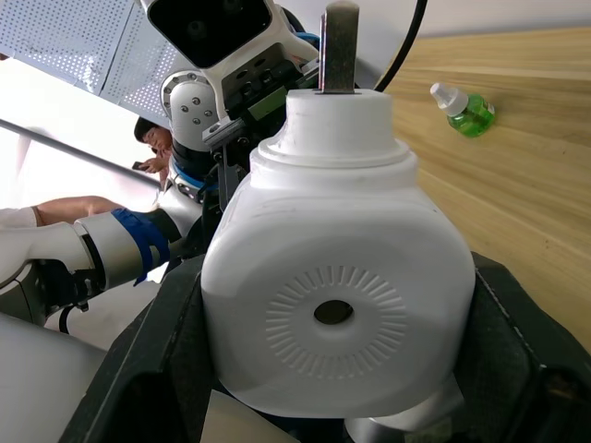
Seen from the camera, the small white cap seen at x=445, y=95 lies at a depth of 16 inches.
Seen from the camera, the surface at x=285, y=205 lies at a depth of 3 inches.
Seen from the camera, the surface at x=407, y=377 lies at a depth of 3 inches.
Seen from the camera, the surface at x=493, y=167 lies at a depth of 15 inches.
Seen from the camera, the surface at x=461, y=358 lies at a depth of 3 inches.
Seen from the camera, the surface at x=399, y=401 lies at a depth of 3 inches.
